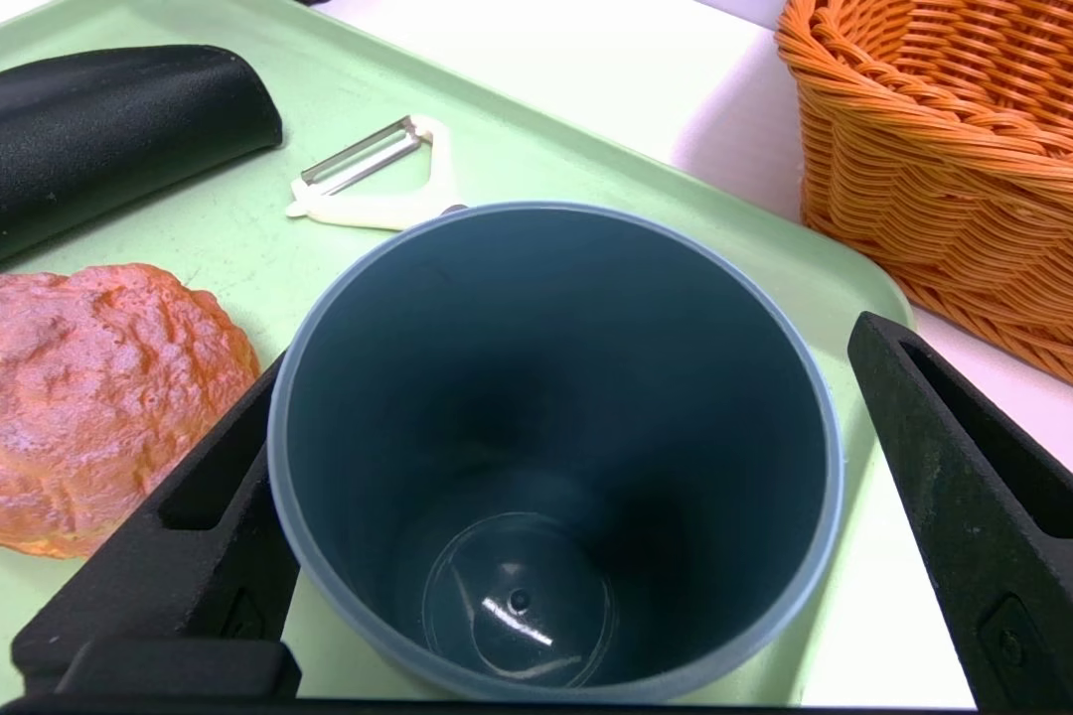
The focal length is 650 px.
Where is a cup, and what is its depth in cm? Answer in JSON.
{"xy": [550, 448], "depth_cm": 15.3}
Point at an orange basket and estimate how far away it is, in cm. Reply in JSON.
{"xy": [996, 150], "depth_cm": 16.0}
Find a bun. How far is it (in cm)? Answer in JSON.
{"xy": [75, 398], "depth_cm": 13.0}
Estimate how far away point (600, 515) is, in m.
0.16
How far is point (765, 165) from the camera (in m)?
0.28
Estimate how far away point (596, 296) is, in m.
0.11
